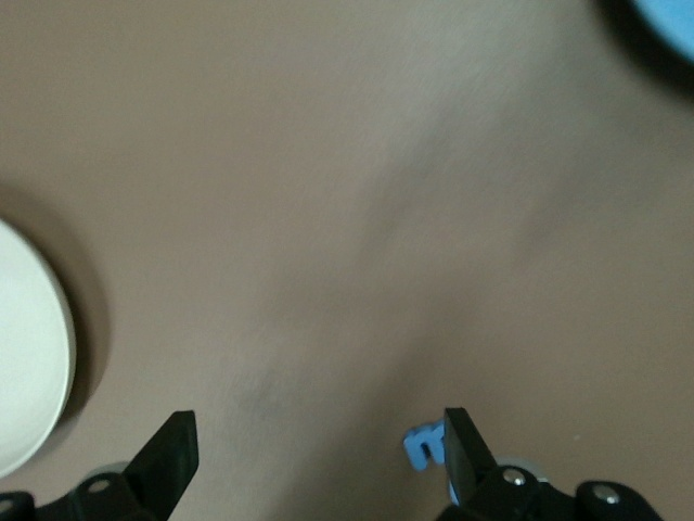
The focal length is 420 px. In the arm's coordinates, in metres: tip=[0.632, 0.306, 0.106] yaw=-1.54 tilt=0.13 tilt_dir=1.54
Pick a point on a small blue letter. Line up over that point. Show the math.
Small blue letter: pixel (424, 445)
Where the gripper would land: (353, 335)
Error right in the image ~ 0.047 m
Error up in the image ~ -0.072 m
Image right, in the arm's axes = (cos(yaw), sin(yaw)) = (cos(-1.54), sin(-1.54)) = (0.031, -1.000)
Image up, in the arm's axes = (-sin(yaw), cos(yaw)) = (1.000, 0.031)
Move = error right * image right + error up * image up = 0.047 * (0.031, -1.000) + (-0.072) * (1.000, 0.031) = (-0.071, -0.049) m
Target = tip + move = (0.632, 0.306) + (-0.071, -0.049) = (0.561, 0.257) m
Distance to move = sqrt((-0.071)**2 + (-0.049)**2) = 0.086 m
Lined up to begin with (within 0.02 m)? 0.086 >= 0.02, so no
